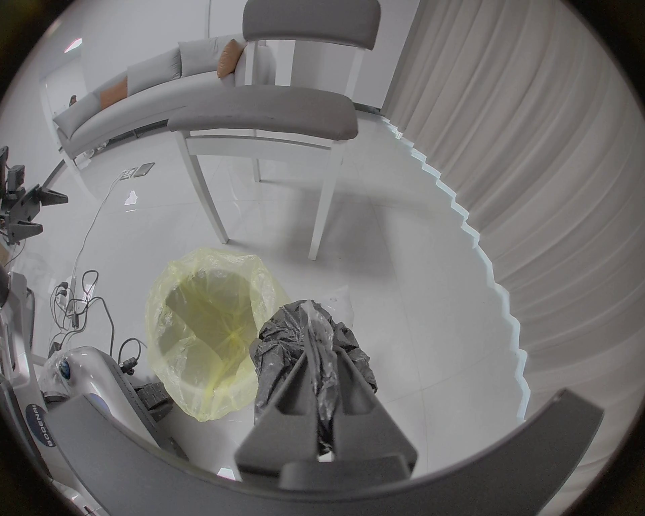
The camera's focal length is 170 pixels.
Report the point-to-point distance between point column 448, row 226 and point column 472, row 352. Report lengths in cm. Around 67.9 centimetres, point to point.
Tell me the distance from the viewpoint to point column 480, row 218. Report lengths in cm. That's 81.2 centimetres.
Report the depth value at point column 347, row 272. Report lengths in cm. Somewhere near 61.3 centimetres.
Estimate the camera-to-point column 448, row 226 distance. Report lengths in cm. About 86.5 centimetres.
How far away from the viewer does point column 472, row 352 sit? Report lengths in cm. Somewhere near 51.8 centimetres.
